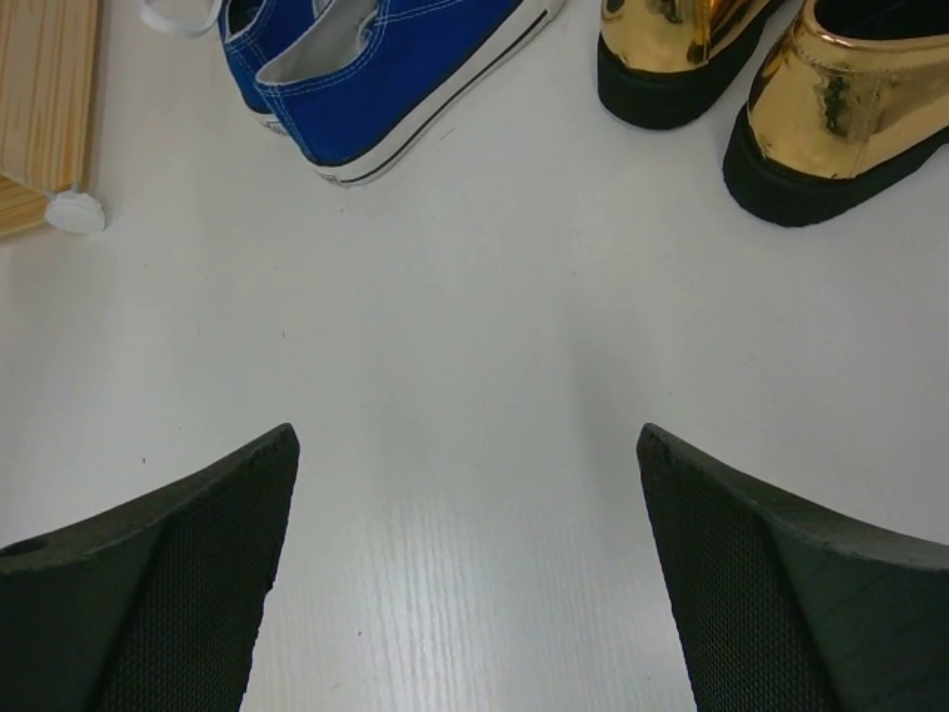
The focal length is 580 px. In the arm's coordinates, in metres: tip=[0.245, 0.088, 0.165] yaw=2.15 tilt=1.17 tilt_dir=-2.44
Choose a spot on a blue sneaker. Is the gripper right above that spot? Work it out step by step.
Blue sneaker: at (374, 73)
Spot straight below the gripper: (551, 482)
Offset right in the image ≈ -0.084 m
Offset up in the image ≈ 0.227 m
Image right, in the arm's axes = (cos(yaw), sin(yaw)) = (cos(2.15), sin(2.15)) = (-0.547, 0.837)
Image up, in the arm's axes = (-sin(yaw), cos(yaw)) = (-0.837, -0.547)
Move = offset right × image right + offset up × image up = -0.084 × (-0.547, 0.837) + 0.227 × (-0.837, -0.547) = (-0.144, -0.194) m
New position = tip + move = (0.245, 0.088) + (-0.144, -0.194) = (0.101, -0.106) m
Distance to move = √((-0.144)² + (-0.194)²) = 0.242 m
Lined up (within 0.02 m)? 0.242 ≥ 0.02, so no
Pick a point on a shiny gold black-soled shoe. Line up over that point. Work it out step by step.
Shiny gold black-soled shoe: at (845, 114)
Spot straight below the gripper: (551, 482)
Offset right in the image ≈ 0.136 m
Offset up in the image ≈ 0.139 m
Image right, in the arm's axes = (cos(yaw), sin(yaw)) = (cos(2.15), sin(2.15)) = (-0.547, 0.837)
Image up, in the arm's axes = (-sin(yaw), cos(yaw)) = (-0.837, -0.547)
Move = offset right × image right + offset up × image up = 0.136 × (-0.547, 0.837) + 0.139 × (-0.837, -0.547) = (-0.191, 0.038) m
New position = tip + move = (0.245, 0.088) + (-0.191, 0.038) = (0.054, 0.126) m
Distance to move = √((-0.191)² + 0.038²) = 0.195 m
Lined up to begin with (within 0.02 m)? 0.195 ≥ 0.02, so no
